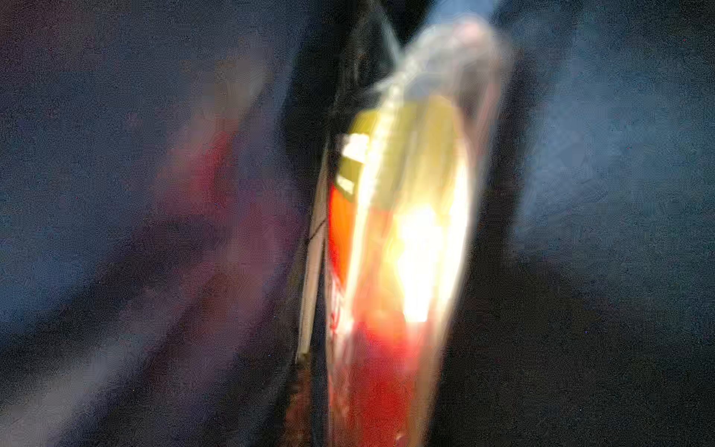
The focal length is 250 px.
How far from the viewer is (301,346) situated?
0.10m

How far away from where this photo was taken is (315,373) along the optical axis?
0.09m

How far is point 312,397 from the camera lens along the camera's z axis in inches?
3.10

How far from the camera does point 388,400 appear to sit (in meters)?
0.07

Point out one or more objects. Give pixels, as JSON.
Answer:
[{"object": "red packet", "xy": [372, 310]}]

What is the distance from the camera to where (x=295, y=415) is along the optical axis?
68 millimetres

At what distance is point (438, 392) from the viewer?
0.07 meters
